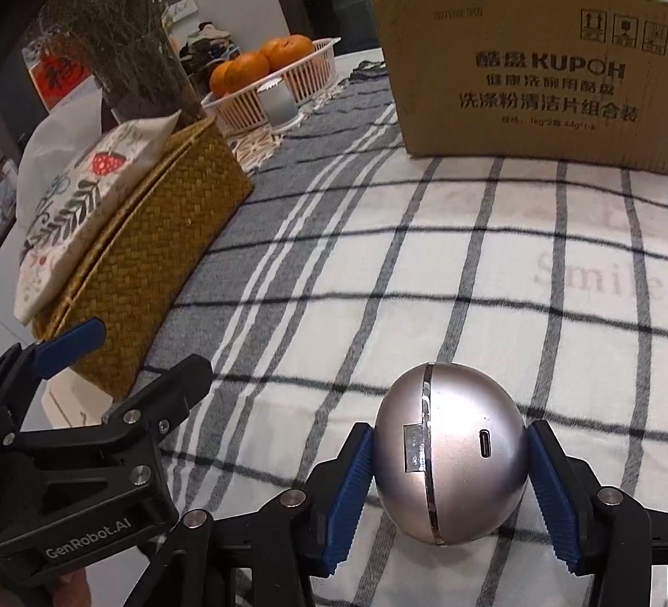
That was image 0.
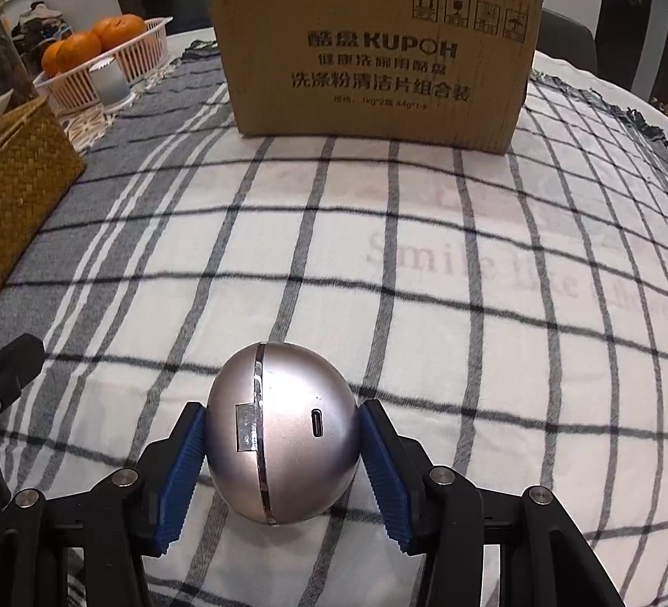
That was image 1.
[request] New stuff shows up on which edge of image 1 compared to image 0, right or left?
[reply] right
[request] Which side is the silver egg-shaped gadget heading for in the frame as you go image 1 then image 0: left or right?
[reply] right
